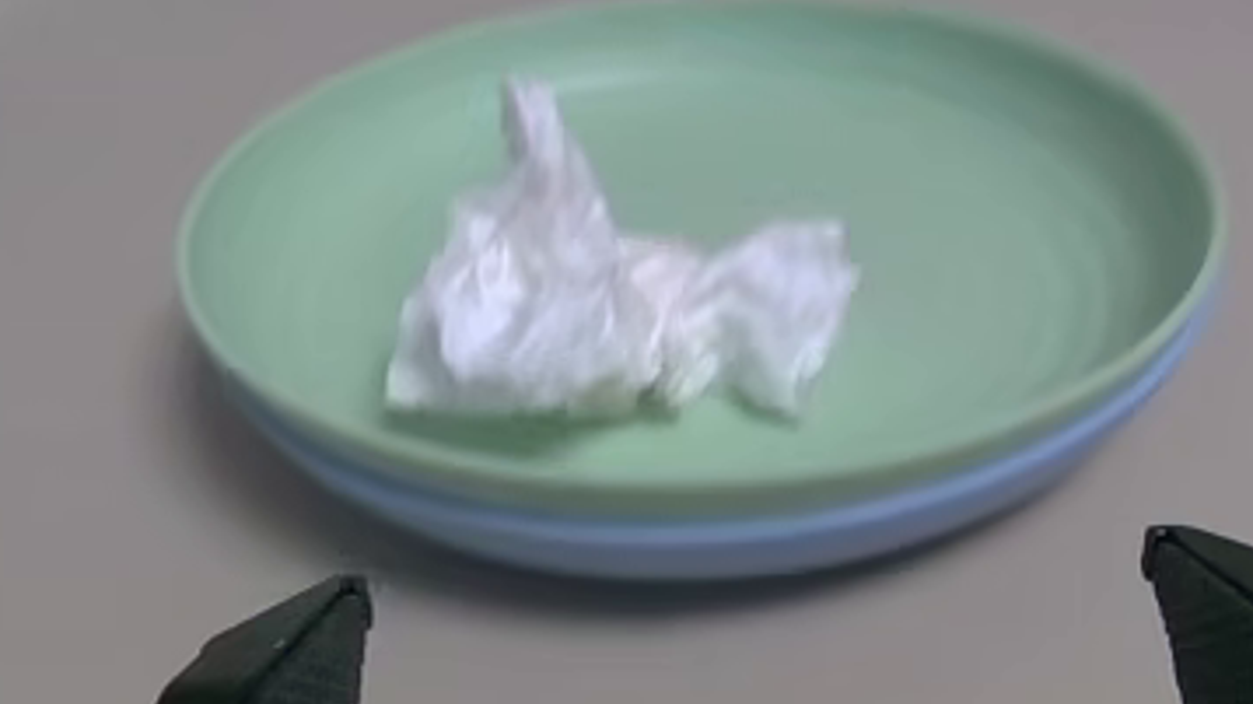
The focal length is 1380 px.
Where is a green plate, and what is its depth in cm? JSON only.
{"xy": [957, 187], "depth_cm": 30.8}
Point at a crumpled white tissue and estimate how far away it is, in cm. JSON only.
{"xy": [610, 302], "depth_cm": 23.8}
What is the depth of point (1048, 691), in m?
0.211
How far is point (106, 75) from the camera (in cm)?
41.9
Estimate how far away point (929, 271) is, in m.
0.289
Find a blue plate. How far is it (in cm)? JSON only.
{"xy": [712, 541], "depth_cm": 21.2}
